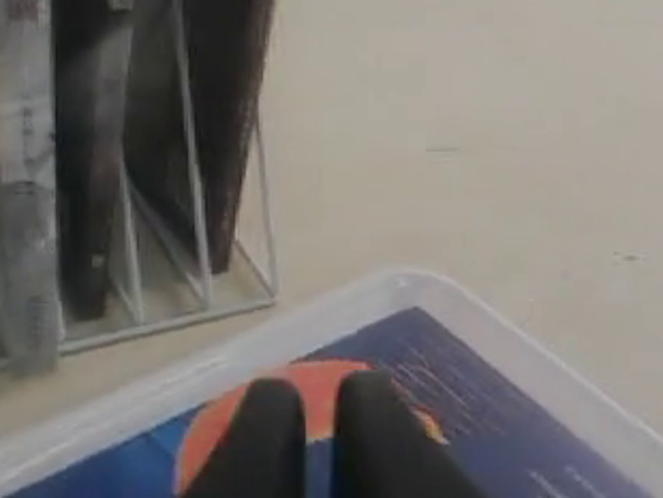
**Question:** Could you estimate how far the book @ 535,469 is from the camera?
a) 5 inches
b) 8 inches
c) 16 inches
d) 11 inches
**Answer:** c

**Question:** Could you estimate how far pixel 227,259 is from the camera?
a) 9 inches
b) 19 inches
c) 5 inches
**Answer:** b

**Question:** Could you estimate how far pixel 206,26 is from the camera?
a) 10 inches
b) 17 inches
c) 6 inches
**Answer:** b

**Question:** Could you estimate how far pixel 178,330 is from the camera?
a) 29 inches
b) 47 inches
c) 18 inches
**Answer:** c

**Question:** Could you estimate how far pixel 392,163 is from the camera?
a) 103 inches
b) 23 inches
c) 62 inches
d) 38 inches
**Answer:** b

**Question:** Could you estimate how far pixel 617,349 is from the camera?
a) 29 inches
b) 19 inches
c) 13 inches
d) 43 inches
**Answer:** b

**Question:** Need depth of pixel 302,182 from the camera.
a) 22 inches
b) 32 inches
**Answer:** a

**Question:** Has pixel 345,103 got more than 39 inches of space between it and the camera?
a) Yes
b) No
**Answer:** b

